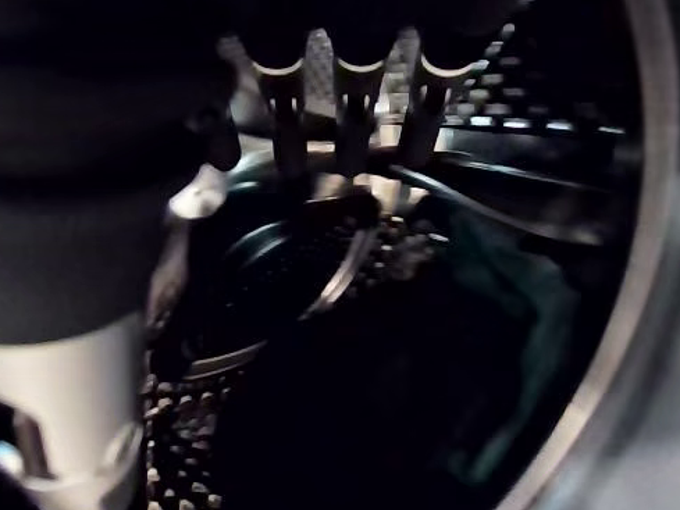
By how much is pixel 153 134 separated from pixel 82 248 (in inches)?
0.77

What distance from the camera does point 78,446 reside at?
87 mm

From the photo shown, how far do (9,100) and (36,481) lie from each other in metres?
0.079

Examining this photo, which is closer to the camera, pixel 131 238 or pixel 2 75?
pixel 2 75

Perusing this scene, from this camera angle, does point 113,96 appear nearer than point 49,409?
Yes

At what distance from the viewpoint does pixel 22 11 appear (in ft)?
0.148

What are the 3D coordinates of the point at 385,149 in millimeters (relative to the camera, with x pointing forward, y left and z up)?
(181, -19, 44)

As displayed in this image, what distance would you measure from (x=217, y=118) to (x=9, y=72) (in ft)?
0.110

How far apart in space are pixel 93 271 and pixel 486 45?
0.091m

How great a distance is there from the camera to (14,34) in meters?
0.046

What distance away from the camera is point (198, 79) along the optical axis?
0.204ft

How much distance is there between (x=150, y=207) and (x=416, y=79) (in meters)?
0.080

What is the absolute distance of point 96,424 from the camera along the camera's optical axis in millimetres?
86

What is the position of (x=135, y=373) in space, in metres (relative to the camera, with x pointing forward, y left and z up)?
(0.087, 0.041, -0.024)

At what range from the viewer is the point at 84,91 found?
52 mm

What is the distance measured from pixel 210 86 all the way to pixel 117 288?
36 mm

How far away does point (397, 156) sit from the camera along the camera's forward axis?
0.160m

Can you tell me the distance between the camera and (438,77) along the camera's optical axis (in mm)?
110

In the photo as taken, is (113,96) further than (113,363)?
No

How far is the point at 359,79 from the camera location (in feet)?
0.378

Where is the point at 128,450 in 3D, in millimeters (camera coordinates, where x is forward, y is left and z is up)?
(95, 46, -43)
